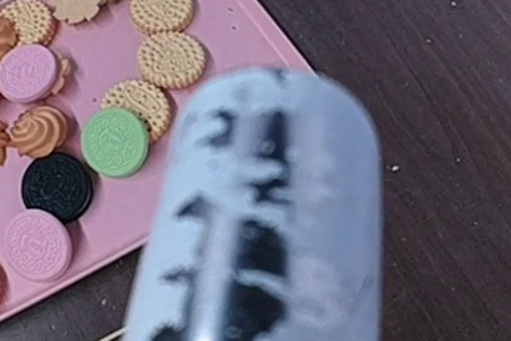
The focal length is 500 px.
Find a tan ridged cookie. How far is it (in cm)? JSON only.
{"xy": [170, 56], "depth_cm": 34.6}
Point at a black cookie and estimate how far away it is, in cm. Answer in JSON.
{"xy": [56, 182], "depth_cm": 29.2}
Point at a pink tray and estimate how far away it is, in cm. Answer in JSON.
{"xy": [234, 25], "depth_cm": 37.9}
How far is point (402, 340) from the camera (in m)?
0.283
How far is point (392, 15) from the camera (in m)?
0.409
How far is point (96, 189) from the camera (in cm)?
30.5
